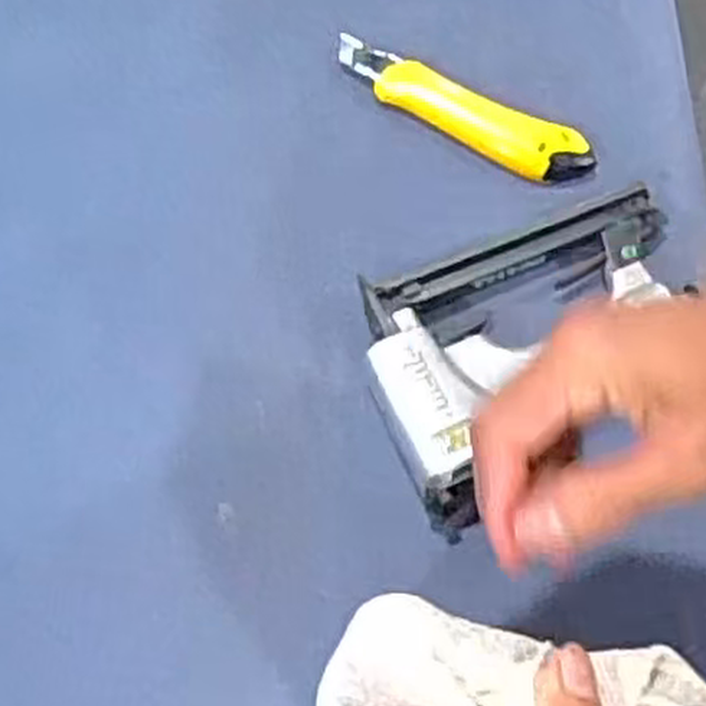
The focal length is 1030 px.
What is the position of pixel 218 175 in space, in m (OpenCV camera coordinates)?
(-0.080, -0.106, 0.609)

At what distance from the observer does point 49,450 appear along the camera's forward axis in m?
0.548

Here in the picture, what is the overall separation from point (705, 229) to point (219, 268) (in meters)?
0.282

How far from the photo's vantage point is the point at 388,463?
0.553 meters

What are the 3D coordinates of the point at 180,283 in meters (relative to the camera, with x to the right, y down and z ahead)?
(-0.098, -0.040, 0.587)

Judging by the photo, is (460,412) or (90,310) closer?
(460,412)

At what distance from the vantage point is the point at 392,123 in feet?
2.069

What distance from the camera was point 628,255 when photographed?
571 mm

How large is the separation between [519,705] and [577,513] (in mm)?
63

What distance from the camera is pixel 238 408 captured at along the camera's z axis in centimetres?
56.7

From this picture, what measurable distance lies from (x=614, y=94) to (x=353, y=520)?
12.29 inches

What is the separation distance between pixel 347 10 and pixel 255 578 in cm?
35.7

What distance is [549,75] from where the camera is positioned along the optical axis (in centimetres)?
63.2

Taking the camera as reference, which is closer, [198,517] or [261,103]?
[198,517]

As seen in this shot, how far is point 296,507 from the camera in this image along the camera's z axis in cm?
54.3

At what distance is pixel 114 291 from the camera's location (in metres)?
0.583

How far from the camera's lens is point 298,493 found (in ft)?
1.790

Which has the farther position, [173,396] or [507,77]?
[507,77]

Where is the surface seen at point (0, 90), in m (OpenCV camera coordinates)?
(-0.215, -0.160, 0.622)

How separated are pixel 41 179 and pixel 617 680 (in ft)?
1.402

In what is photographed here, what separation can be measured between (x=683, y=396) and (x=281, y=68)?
1.300 feet
